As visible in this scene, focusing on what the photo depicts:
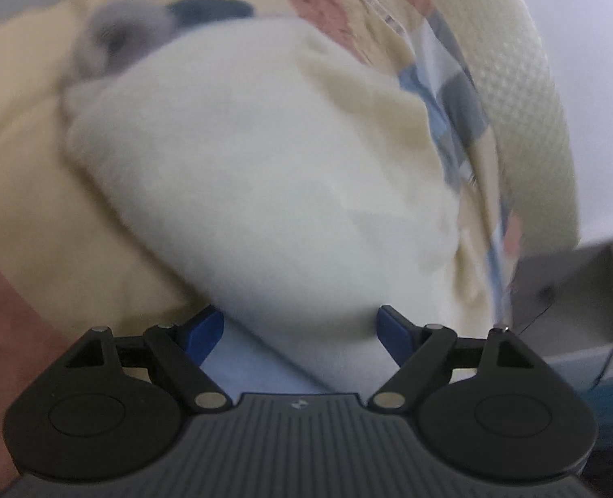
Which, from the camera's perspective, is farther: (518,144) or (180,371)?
(518,144)

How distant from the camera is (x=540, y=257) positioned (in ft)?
4.25

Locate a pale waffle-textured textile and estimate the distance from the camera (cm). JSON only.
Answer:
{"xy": [532, 106], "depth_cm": 82.9}

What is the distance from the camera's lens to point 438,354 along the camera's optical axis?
82mm

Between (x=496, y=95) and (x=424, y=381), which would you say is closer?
(x=424, y=381)

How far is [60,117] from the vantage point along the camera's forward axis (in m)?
0.11

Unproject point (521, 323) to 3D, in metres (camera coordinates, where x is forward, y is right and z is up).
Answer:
(1.459, 1.299, -0.461)

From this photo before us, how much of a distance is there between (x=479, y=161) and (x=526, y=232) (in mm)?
835

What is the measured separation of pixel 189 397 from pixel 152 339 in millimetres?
35

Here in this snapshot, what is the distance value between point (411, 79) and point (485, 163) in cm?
30.7

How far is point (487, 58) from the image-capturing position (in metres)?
0.79

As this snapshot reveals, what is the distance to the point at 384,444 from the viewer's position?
0.05 m

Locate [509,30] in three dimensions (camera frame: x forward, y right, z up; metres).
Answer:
(0.676, 0.727, 0.763)

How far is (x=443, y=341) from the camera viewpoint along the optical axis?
90mm

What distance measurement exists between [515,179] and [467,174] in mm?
605

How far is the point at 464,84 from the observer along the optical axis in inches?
23.97

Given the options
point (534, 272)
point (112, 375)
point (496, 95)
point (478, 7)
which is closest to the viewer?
point (112, 375)

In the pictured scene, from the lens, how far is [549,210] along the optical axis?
1073 millimetres
